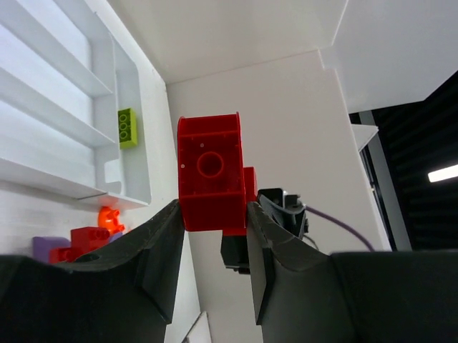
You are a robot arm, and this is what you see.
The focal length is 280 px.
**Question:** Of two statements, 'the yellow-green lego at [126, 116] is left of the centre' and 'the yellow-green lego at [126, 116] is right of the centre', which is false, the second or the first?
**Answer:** The second

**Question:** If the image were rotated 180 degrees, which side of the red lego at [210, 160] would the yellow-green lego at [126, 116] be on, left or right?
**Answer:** Right

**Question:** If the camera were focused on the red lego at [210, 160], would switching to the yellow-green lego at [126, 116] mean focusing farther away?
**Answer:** Yes

